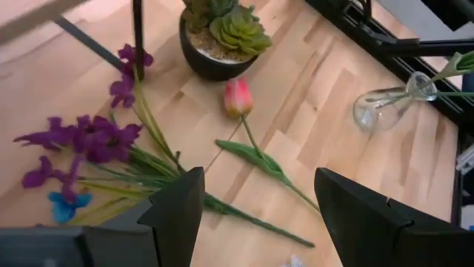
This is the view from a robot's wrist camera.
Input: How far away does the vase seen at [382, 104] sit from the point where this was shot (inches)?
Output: Approximately 15.4 in.
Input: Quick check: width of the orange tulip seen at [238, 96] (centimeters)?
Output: Best guess: 3.4 cm.
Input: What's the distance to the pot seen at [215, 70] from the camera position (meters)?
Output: 0.283 m from the camera.
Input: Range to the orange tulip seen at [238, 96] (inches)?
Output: Maybe 11.7 in.
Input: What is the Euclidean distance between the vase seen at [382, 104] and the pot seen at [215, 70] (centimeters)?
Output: About 28.5 cm.
